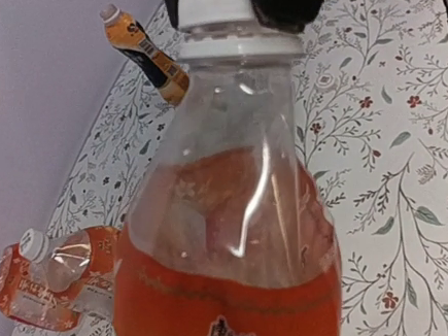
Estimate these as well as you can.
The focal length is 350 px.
The dark-labelled bottle at [146, 48] sits 0.505 metres from the camera.
Of the floral tablecloth at [392, 184] and the cap at [222, 8], the lower depth value goes to the cap.
The distance of the cap at [222, 8] from the floral tablecloth at [392, 184] is about 0.341 metres.
The camera is separated from point [212, 163] by 0.071 metres.
The depth at point [145, 244] is 0.068 metres.
Point [431, 225] sits 0.306 metres from the camera.
The depth at point [308, 227] is 0.064 metres.
Measured in 3D, the distance from the dark-labelled bottle at [146, 48] to point [431, 225] is 0.449 metres.
